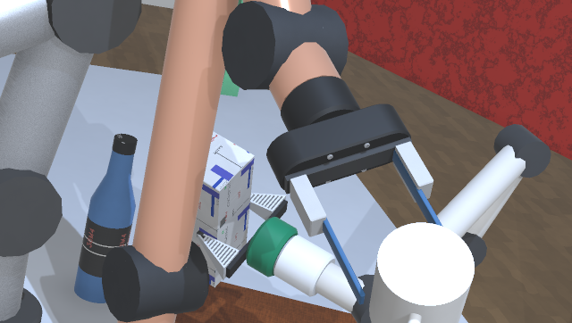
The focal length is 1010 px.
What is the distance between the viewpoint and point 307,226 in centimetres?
83.7

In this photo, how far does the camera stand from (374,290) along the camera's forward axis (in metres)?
0.792

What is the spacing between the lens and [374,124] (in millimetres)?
870

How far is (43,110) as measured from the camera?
1108 mm

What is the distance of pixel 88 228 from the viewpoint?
4.352ft

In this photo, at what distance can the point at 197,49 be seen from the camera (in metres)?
0.984

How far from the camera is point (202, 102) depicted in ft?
3.300

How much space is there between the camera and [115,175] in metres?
1.300

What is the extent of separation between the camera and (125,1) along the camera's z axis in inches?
42.69

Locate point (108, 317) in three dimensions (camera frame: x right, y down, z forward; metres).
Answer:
(-0.234, 0.206, 1.330)

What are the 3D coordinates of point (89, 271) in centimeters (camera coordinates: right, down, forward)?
(-26.1, 14.7, 133.8)

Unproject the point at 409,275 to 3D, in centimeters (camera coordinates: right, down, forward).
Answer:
(9.3, 8.5, 76.3)
